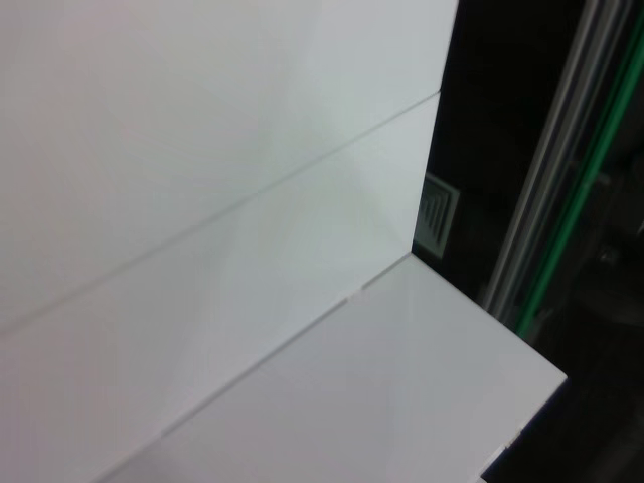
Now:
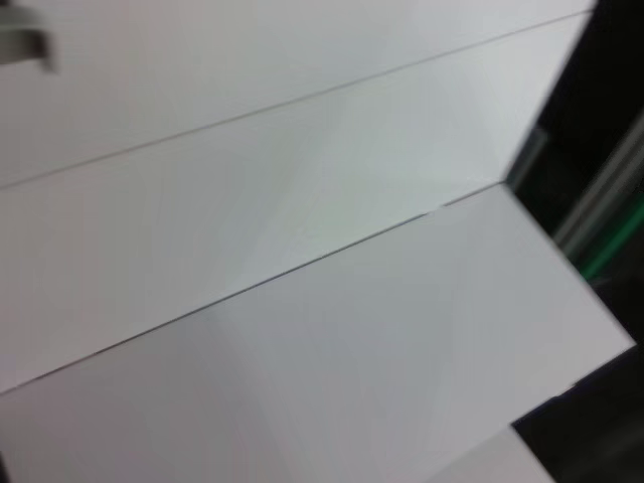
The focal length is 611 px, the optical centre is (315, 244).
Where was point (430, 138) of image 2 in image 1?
[329, 231]
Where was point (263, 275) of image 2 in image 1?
[199, 398]
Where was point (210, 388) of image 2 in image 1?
out of view
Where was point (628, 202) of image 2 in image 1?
[548, 236]
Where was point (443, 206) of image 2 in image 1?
[363, 287]
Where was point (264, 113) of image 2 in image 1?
[157, 249]
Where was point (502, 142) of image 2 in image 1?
[400, 217]
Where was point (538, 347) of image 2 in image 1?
[482, 403]
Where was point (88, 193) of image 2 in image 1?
out of view
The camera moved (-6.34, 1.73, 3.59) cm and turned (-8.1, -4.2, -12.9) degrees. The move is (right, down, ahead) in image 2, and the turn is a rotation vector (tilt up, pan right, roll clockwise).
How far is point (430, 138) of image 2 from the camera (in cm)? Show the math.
Same point in image 1: (329, 231)
Lens distortion: small
Without the rotation = (329, 231) rotated by (8.1, 4.2, 12.9) degrees = (387, 153)
Parallax in x = 387 − 430 = -43 px
Pixels from centre = 387 − 315 = 72 px
Depth = (focal length × move right − pixels from centre × move ahead) ÷ parallax = (611 × (-6.34) − 72 × 3.59) ÷ (-43) = (-3873.74 − 258.48) ÷ (-43) = -4132.22 ÷ (-43) = 96.1 cm
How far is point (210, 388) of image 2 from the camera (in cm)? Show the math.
Same point in image 1: out of view, so can't triangulate
Depth ≈ 89.4 cm
